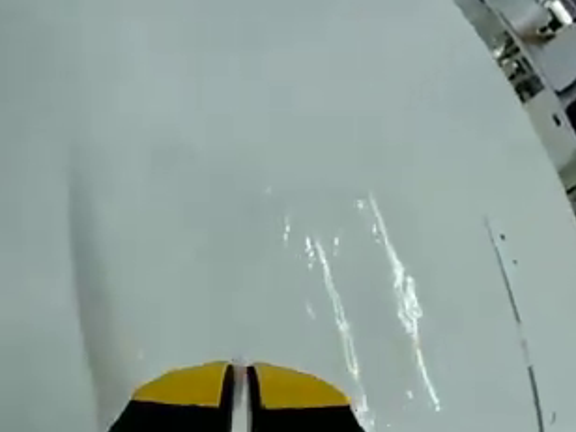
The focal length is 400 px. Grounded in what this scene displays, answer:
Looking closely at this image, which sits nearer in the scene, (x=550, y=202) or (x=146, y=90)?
(x=146, y=90)

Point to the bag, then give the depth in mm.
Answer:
(358,283), 249 mm

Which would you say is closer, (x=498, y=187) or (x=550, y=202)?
(x=498, y=187)

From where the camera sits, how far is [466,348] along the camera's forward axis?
294 mm

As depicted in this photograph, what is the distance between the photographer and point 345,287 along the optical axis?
0.24 m

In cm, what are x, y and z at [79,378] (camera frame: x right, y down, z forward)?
(-8.1, 6.9, 13.4)

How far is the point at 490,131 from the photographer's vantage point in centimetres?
56.7

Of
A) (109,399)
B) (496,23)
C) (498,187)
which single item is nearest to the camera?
(109,399)

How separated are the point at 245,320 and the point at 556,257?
0.59 m

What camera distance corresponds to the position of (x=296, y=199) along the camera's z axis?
247mm

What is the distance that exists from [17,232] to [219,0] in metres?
0.25

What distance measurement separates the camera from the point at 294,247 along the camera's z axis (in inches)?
9.05

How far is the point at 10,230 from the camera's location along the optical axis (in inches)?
5.47

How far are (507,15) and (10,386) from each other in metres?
2.85

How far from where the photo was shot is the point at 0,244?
134 millimetres

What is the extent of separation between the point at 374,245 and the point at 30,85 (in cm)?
24.0

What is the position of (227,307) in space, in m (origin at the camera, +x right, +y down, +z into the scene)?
(-0.029, 0.045, 0.189)

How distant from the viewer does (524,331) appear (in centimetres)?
37.5
